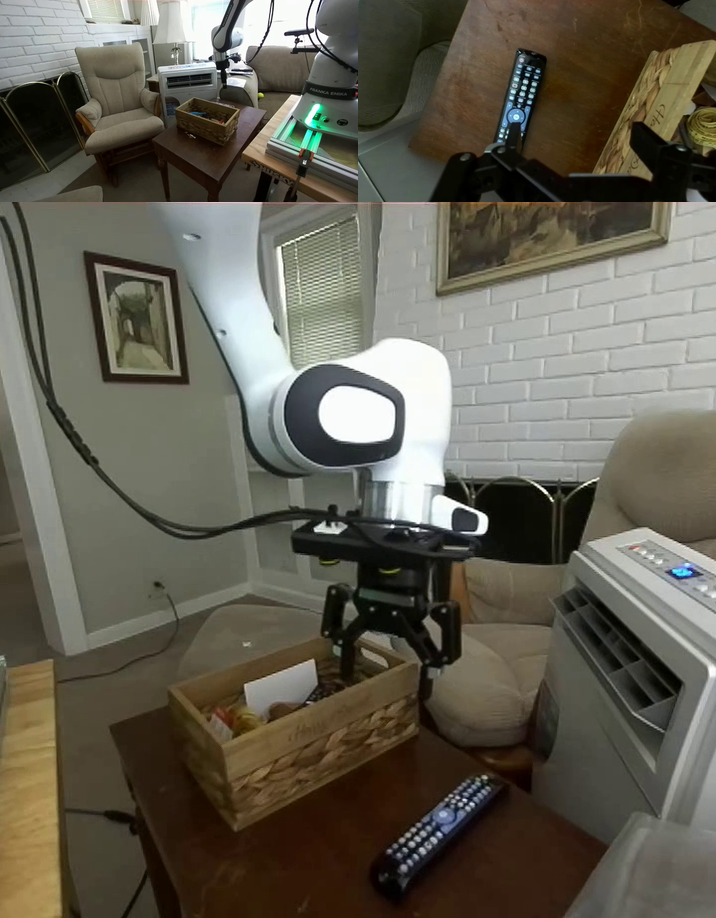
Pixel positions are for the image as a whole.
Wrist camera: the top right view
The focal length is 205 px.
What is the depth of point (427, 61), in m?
0.97
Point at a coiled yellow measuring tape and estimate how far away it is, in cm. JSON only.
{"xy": [703, 124], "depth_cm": 32.7}
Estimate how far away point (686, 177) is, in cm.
8.7
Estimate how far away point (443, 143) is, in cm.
34.7
